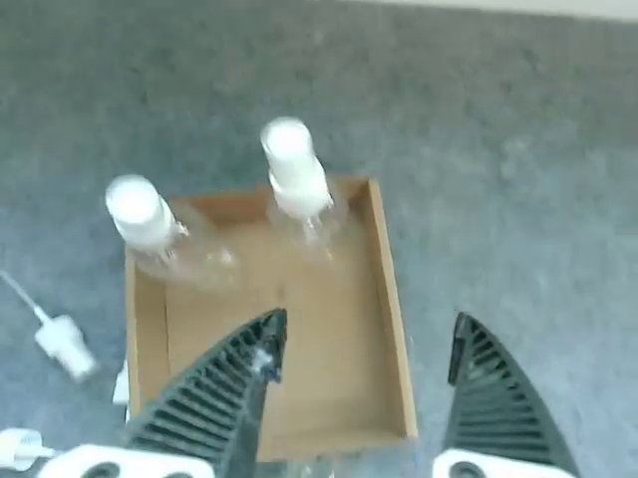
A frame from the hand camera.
point (4, 419) distance from lens: 11.5 in.
greater camera distance (point (451, 191), the box at (394, 299)): Point (451, 191).
camera range to point (256, 14): 13.8 in.
